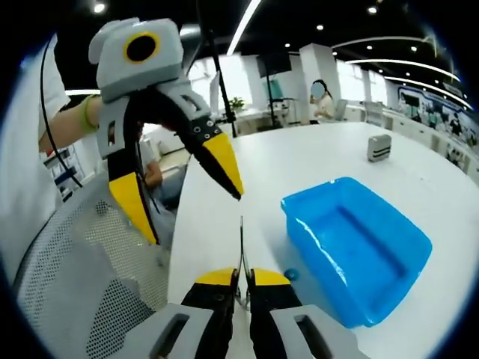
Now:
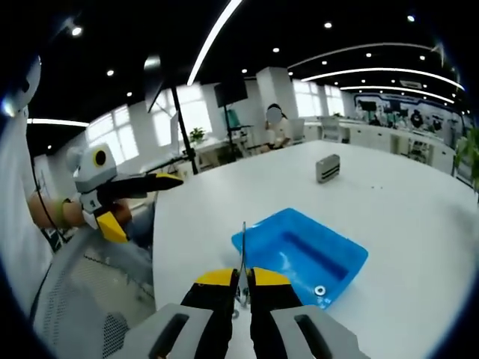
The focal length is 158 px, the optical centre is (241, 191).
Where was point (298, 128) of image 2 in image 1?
[340, 109]
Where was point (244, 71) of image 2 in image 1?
[287, 45]
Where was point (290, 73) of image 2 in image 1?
[334, 53]
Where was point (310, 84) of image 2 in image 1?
[354, 67]
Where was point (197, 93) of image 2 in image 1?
[239, 64]
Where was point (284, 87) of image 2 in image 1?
[327, 65]
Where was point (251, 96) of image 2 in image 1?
[294, 70]
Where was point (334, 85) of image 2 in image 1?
[378, 72]
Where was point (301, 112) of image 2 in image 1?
[344, 94]
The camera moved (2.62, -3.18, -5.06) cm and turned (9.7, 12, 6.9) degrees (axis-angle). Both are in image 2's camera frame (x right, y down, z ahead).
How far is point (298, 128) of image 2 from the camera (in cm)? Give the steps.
Same point in image 1: (340, 109)
Lens distortion: too large to triangulate
Estimated depth: about 256.5 cm
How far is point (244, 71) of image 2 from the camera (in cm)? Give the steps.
Same point in image 1: (287, 45)
Lens distortion: too large to triangulate
Estimated depth: about 351.9 cm
